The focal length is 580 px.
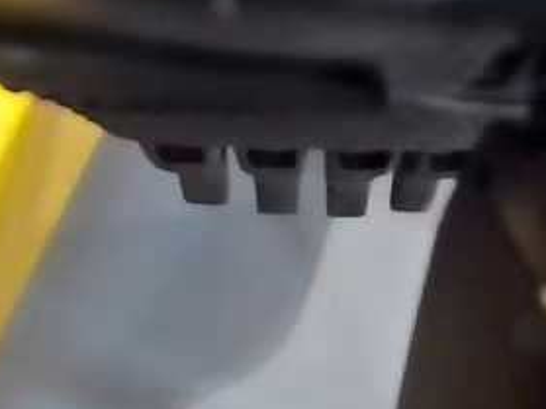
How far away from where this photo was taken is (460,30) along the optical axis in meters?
0.05

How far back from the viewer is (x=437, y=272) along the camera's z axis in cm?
6.7

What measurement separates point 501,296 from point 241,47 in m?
0.03

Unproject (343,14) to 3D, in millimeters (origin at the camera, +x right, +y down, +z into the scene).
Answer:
(6, -16, 52)

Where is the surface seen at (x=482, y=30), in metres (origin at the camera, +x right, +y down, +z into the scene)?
(0.019, -0.015, 0.052)

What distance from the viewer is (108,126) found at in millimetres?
79

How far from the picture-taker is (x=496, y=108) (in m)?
0.06

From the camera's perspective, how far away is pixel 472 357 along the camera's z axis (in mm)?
59

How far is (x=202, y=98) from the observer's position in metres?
0.07

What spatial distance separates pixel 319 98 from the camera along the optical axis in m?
0.06

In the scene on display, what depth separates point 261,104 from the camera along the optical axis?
65 mm

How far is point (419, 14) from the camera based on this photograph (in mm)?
51

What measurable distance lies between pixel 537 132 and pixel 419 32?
1.6 cm

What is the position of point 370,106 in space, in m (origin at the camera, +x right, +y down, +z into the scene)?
(0.011, -0.010, 0.063)

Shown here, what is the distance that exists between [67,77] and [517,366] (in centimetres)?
5.3
